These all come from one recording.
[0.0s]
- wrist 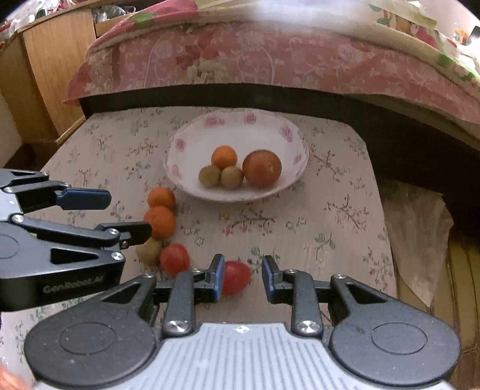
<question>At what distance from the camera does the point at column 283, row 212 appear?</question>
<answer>It's about 9.7 inches away.</answer>
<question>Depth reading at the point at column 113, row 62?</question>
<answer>I'd say 13.6 inches.</answer>
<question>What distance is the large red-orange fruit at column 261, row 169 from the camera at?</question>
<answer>Its depth is about 9.2 inches.</answer>
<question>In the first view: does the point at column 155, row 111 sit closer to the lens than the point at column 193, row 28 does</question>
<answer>no</answer>
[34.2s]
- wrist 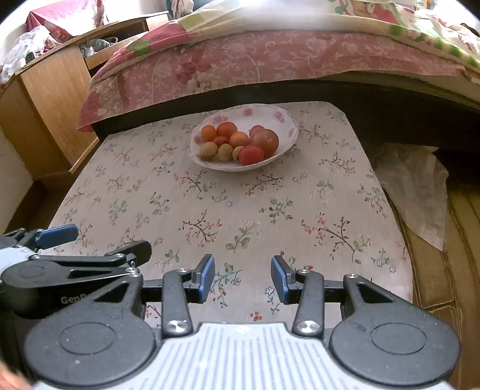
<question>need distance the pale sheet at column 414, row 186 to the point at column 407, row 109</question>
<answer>Close to 9.7 inches.</answer>
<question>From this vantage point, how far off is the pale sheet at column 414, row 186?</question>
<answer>Depth: 20.3 inches.</answer>
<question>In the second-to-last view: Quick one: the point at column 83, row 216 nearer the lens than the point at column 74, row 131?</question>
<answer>yes</answer>
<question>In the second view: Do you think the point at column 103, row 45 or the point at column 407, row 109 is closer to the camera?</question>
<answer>The point at column 407, row 109 sits closer.</answer>
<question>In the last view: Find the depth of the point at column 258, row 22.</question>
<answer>Depth: 13.1 inches.</answer>
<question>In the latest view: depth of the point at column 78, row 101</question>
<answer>About 28.3 inches from the camera.</answer>
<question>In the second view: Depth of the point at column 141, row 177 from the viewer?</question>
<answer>The point at column 141, row 177 sits about 14.8 inches away.</answer>
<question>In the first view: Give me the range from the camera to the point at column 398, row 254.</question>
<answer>The point at column 398, row 254 sits about 17.8 inches away.</answer>
